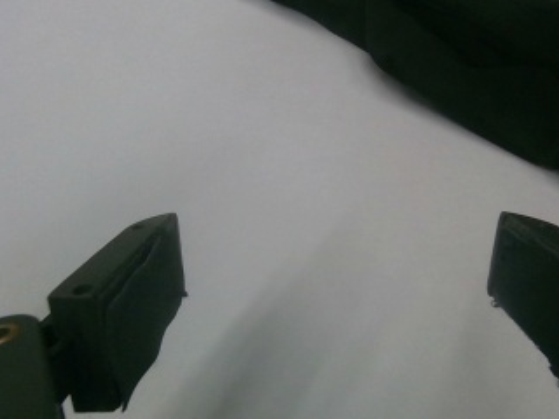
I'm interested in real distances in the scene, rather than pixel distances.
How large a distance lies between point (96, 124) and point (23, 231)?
68 mm

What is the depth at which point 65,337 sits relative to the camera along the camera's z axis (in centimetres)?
6.5

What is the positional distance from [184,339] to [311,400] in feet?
0.164

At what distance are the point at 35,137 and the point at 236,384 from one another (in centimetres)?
15.6

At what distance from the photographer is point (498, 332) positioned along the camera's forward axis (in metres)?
0.148

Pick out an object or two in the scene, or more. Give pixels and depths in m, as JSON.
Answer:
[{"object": "garment", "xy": [538, 86], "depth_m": 0.232}]

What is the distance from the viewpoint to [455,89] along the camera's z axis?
0.230 metres

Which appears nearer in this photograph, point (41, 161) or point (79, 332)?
point (79, 332)

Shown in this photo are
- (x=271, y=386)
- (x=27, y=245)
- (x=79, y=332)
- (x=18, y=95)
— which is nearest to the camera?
(x=79, y=332)

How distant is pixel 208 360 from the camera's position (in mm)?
135

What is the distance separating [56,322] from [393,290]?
126mm

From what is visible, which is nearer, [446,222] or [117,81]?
[446,222]

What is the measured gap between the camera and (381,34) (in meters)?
0.250

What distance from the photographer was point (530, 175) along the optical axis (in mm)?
205

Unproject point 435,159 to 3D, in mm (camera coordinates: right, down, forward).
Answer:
(87, -28, 206)

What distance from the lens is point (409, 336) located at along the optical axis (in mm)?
145

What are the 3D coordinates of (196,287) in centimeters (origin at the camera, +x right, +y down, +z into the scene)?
(-3.2, 3.1, 15.1)

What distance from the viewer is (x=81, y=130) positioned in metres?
0.198
